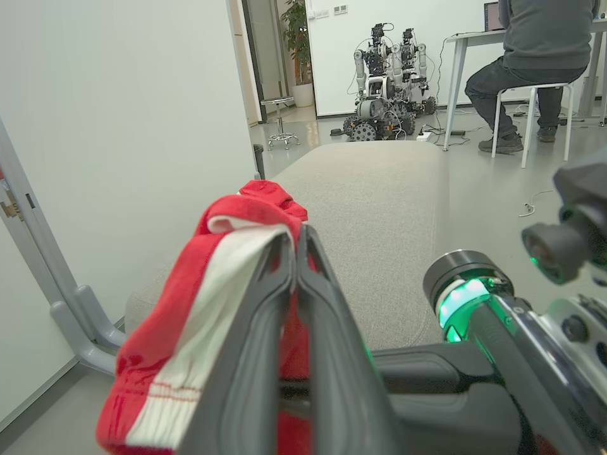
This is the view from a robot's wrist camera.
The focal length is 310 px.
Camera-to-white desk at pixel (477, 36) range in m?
1.96

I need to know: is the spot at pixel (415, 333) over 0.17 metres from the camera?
yes

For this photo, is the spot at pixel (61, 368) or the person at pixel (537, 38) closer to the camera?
spot at pixel (61, 368)

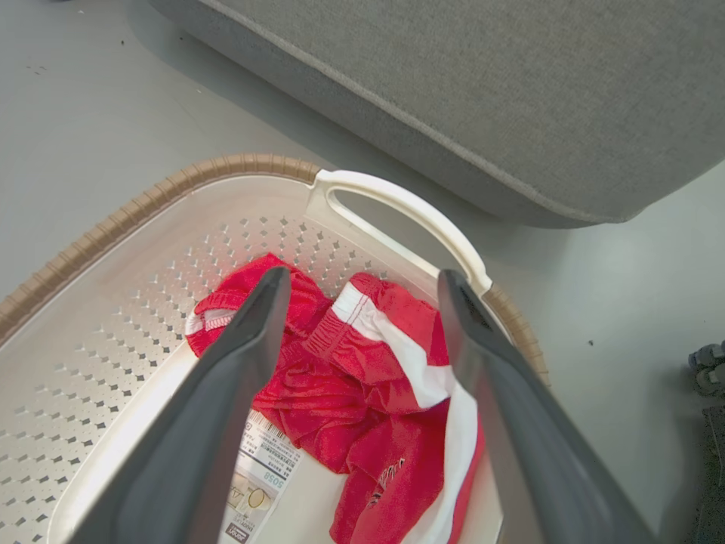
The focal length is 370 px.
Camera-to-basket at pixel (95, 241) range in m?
0.16

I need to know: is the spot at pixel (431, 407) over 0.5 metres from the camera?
no

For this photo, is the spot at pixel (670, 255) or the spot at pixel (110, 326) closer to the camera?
spot at pixel (110, 326)

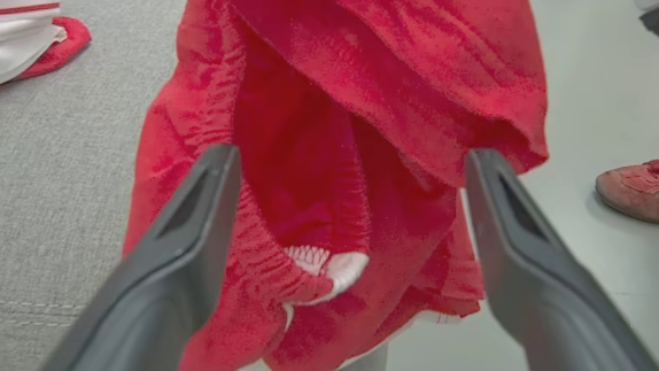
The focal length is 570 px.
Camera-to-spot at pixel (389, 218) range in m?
0.17

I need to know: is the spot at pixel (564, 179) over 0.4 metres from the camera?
yes

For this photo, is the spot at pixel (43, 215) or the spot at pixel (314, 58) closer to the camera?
spot at pixel (314, 58)

